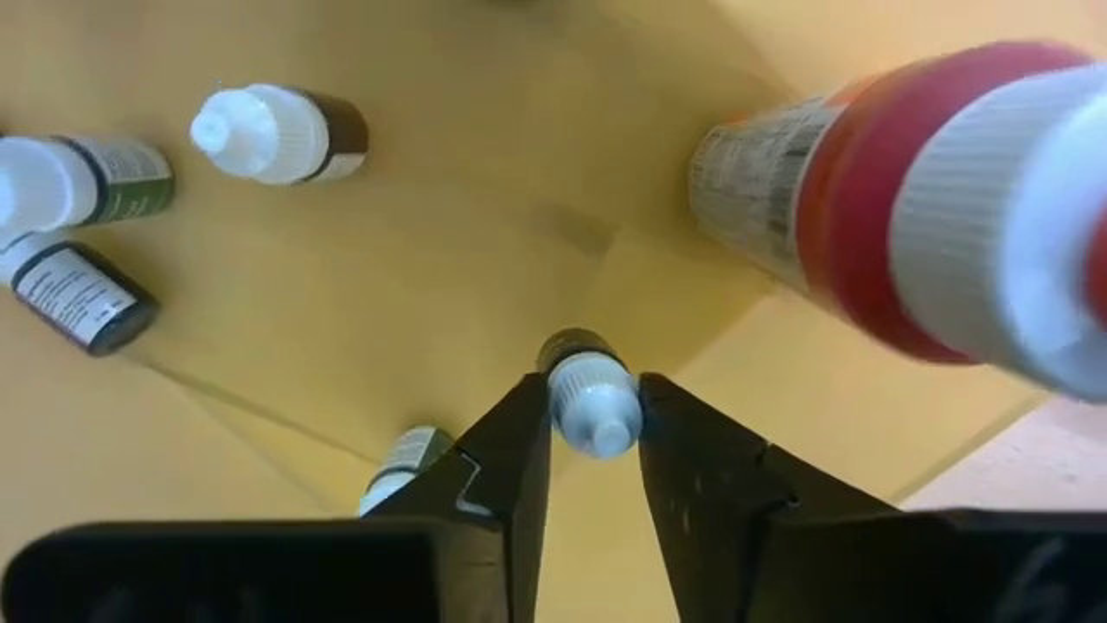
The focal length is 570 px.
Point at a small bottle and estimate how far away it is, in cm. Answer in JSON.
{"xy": [282, 135], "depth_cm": 9.6}
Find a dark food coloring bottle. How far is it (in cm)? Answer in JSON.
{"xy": [82, 180], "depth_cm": 11.5}
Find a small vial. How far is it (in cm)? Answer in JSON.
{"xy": [421, 447], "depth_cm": 14.6}
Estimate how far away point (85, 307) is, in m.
0.130
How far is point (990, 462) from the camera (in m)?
0.152
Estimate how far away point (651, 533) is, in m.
0.161
